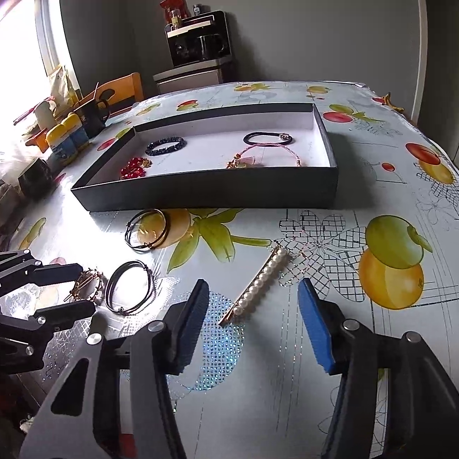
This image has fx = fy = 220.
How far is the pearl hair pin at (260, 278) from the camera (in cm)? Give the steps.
Actual size ≈ 6.2 cm
Edges: (228, 321), (284, 248)
Size in pixels = √((284 − 228)² + (321 − 248)²) = 92 px
Distance = focal length × actual size / size in pixels = 220 × 6.2 / 92 = 14.8 cm
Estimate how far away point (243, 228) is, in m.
0.176
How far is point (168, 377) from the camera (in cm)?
10.4
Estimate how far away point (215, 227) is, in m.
0.180
